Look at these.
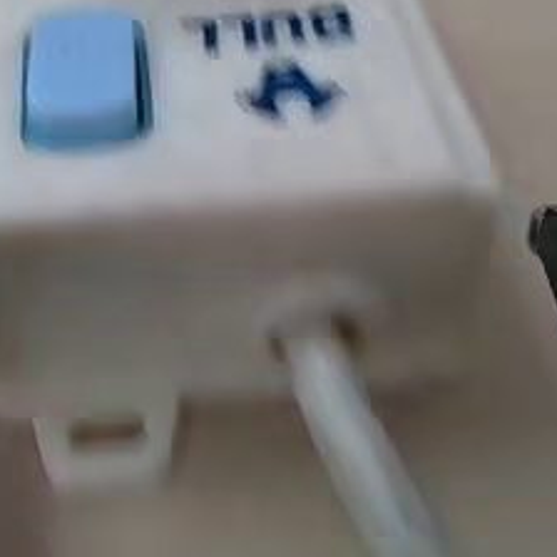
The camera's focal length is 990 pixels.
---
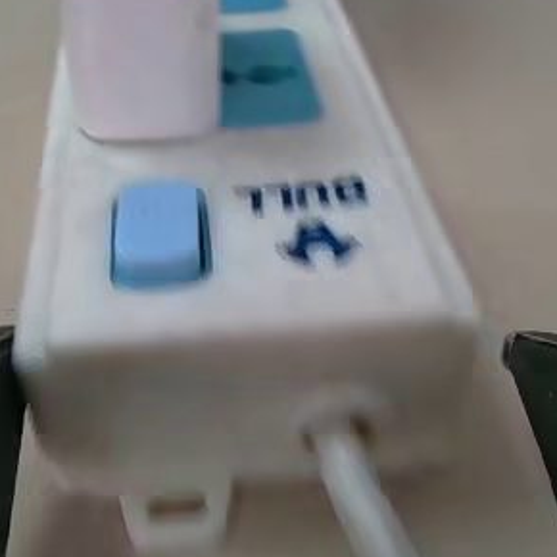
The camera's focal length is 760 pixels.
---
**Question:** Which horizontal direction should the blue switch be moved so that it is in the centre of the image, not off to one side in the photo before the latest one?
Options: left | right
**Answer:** right

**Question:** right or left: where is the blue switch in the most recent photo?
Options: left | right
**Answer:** left

